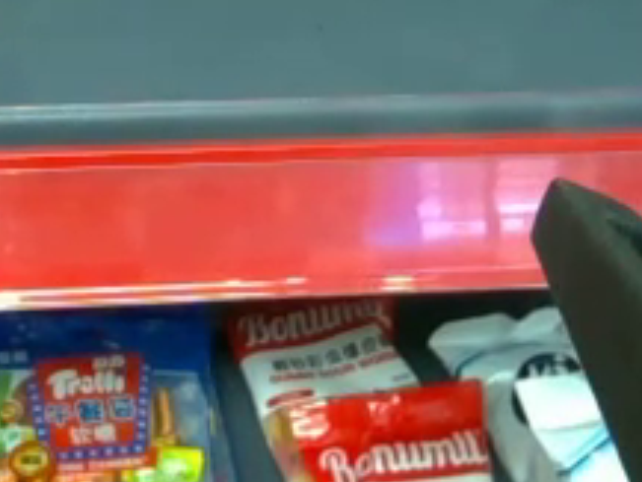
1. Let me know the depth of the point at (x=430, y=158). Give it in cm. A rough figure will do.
24
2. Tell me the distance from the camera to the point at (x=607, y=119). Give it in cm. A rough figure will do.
26
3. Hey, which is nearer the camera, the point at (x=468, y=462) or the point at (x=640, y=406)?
point at (x=640, y=406)
